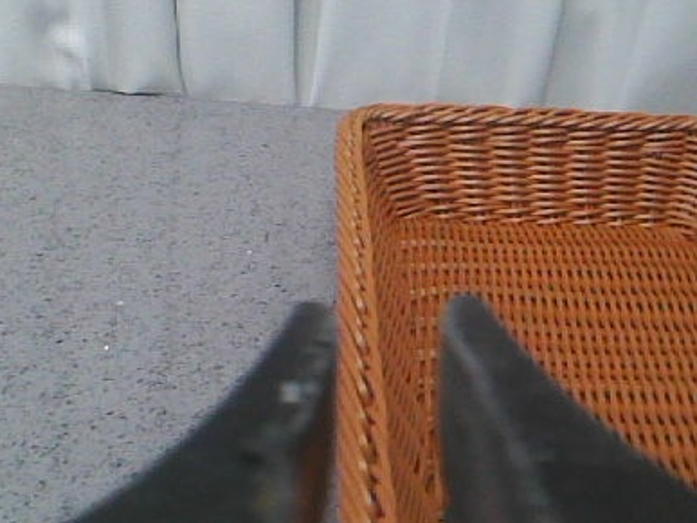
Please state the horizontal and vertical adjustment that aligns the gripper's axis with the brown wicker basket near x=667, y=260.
right by 155mm, down by 147mm
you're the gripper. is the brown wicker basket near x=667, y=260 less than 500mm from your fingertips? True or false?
true
